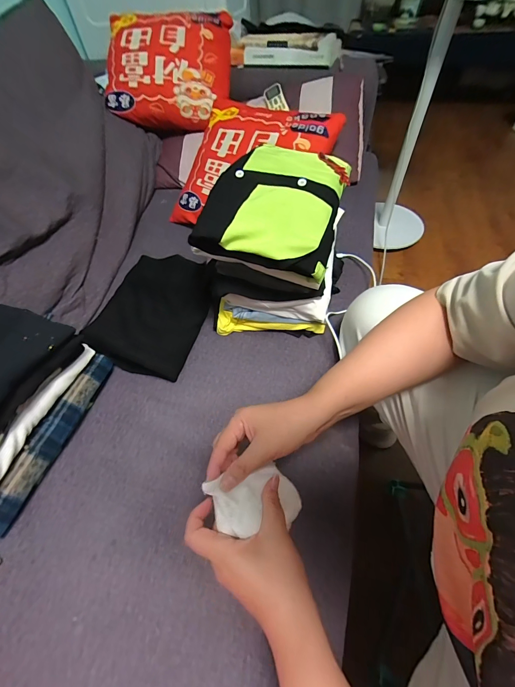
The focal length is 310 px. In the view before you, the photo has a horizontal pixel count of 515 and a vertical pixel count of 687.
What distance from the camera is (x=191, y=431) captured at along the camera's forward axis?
54.9cm

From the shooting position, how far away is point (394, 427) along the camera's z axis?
48.6 centimetres

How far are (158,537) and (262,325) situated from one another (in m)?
0.399

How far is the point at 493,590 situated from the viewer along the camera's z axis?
0.745 feet

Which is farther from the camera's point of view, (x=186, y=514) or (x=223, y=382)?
(x=223, y=382)

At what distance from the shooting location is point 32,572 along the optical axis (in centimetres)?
42.0

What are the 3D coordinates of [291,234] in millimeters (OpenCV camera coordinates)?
(52, -163, 465)

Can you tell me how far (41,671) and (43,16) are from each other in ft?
4.057

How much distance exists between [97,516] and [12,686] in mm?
178

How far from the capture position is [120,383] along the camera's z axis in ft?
1.977

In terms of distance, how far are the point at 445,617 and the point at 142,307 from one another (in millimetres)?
646

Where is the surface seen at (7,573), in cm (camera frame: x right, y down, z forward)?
(-33.6, 30.9, 41.6)

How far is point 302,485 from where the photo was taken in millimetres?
477

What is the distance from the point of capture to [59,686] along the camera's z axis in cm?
35.6

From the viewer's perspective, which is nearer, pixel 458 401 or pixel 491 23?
pixel 458 401

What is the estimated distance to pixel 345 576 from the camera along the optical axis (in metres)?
0.424

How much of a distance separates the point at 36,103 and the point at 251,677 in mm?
1091

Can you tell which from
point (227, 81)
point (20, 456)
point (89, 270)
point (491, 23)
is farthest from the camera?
point (491, 23)

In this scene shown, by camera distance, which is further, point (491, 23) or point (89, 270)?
point (491, 23)

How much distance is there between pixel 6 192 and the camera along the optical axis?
59.0 cm

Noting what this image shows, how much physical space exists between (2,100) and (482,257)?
1.617m

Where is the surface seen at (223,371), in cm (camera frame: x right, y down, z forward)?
(-6.5, 5.4, 59.7)

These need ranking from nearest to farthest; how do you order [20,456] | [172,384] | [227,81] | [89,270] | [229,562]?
[229,562]
[20,456]
[172,384]
[89,270]
[227,81]
